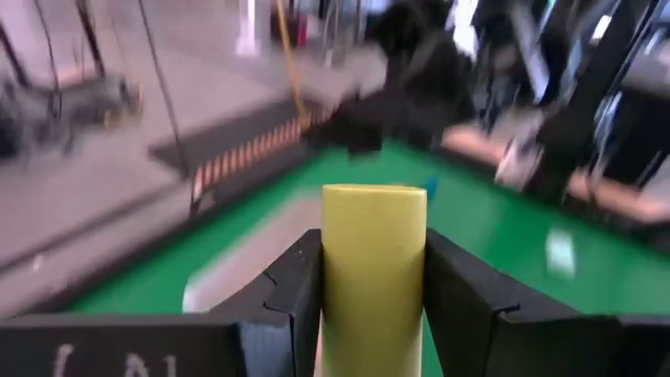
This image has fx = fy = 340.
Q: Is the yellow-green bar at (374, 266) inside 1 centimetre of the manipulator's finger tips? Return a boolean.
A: false
